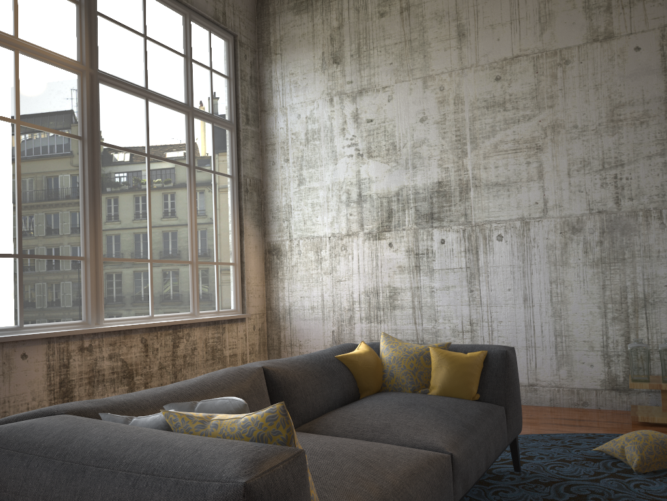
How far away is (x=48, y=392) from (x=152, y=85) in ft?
10.1

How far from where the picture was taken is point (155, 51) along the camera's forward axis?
5.84 metres

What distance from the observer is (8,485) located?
163 centimetres

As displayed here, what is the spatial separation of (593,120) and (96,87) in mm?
4615

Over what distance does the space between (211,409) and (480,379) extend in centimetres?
207

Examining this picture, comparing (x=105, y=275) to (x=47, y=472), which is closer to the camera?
(x=47, y=472)

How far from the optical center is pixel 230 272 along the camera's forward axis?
675 centimetres

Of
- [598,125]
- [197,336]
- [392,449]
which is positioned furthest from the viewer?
[197,336]

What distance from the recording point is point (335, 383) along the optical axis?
3338mm

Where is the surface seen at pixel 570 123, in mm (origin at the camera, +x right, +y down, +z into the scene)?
(2313, -1419, 5639)

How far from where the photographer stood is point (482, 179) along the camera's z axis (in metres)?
6.02

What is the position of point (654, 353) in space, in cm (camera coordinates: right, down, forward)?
(294, 77, 528)

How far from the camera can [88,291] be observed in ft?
16.2

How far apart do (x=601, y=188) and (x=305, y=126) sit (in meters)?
3.41

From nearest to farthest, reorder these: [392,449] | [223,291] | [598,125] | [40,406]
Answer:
[392,449] < [40,406] < [598,125] < [223,291]

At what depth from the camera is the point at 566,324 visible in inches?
221

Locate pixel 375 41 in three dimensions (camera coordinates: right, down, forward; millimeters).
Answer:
(481, -2601, 6603)

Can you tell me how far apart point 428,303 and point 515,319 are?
92 centimetres

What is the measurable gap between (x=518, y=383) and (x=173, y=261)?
12.2 feet

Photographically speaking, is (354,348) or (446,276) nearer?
(354,348)

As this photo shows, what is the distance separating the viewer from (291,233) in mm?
7077

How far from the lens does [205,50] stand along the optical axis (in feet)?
21.5
